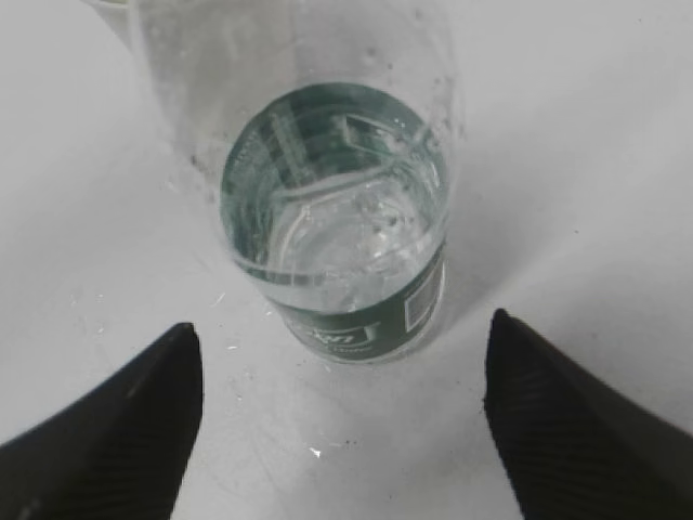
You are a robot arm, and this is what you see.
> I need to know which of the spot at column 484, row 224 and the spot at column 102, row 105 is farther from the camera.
The spot at column 102, row 105.
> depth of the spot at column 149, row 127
25.7 centimetres.
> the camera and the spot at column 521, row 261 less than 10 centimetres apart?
No.
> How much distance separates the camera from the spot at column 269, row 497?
18.1 centimetres.
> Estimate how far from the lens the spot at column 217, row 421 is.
19.3 centimetres.
